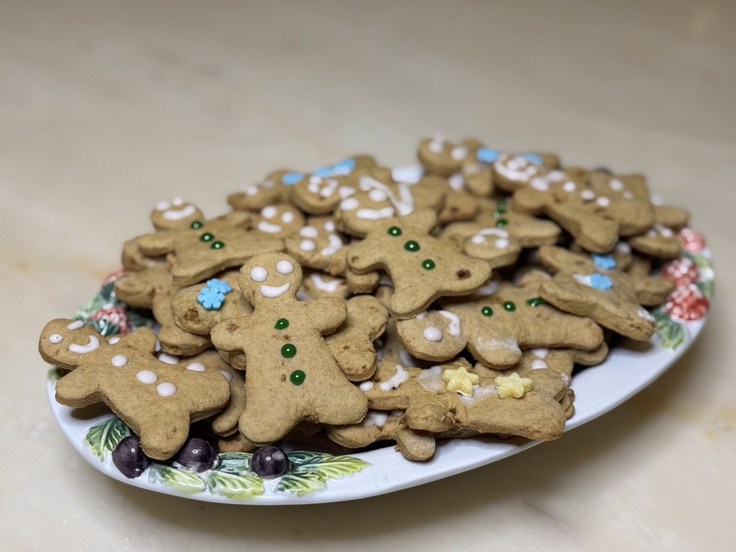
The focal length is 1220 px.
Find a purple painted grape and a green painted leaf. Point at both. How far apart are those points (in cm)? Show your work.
Purple painted grape: at (130, 457), depth ≈ 59.4 cm
Green painted leaf: at (335, 467), depth ≈ 60.3 cm
Gap in the image plane ≈ 9.9 cm
Depth gap = 60.3 − 59.4 = 0.9 cm
Distance = √(gap in the image plane² + depth gap²) = √(9.9² + 0.9²) = 9.9 cm
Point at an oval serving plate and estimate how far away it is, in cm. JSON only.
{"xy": [381, 460], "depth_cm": 60.9}
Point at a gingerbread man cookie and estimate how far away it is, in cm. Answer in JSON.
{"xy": [286, 353], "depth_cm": 60.7}
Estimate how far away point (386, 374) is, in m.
0.630
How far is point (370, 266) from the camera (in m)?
0.663
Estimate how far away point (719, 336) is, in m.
0.815
